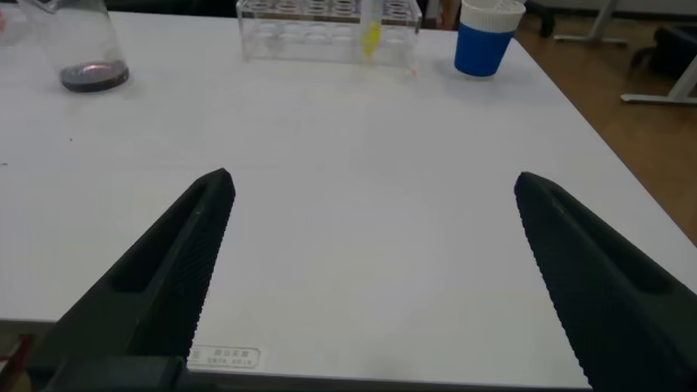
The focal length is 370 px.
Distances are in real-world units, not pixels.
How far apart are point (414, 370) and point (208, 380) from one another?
0.394 feet

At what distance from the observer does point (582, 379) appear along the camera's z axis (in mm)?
216

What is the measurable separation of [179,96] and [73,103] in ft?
0.372

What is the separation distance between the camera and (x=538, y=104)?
1.510 feet

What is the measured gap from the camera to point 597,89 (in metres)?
2.125

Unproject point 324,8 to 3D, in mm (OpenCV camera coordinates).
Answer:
(-34, -267, 520)

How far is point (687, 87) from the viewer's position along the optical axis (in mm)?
1924

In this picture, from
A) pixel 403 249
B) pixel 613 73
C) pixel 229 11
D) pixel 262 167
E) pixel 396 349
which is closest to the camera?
pixel 396 349

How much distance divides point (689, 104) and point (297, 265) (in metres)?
2.669

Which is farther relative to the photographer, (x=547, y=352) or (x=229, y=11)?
(x=229, y=11)

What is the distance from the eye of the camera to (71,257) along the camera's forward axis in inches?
10.16

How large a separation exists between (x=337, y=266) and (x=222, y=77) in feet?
1.085

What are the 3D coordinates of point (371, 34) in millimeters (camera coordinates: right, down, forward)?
(30, -218, 494)

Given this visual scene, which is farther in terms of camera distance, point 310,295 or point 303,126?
point 303,126

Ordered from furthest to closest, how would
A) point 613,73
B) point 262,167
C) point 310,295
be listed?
point 613,73, point 262,167, point 310,295

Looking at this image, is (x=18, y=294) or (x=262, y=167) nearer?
(x=18, y=294)

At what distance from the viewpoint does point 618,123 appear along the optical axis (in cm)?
185.5

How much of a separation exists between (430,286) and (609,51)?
3.137 meters

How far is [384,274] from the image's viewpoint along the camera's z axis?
26.2 cm

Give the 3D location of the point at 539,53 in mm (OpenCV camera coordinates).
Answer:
(1299, -966, 2472)

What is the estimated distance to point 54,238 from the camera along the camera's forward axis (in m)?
0.270

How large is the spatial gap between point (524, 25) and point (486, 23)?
9.718 ft

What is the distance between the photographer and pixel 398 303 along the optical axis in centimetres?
24.5
